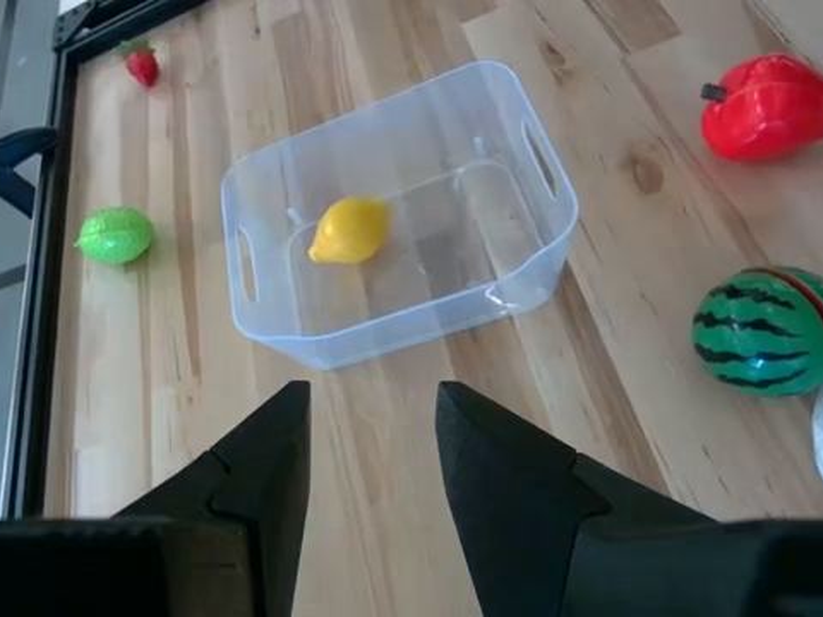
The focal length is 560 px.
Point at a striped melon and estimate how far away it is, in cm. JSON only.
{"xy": [772, 324], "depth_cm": 24.8}
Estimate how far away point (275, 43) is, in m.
0.539
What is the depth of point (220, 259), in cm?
44.1
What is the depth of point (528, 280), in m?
0.307
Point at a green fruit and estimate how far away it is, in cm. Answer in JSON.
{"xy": [117, 228], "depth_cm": 45.0}
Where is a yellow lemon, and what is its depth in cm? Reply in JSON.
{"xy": [354, 225], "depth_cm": 37.7}
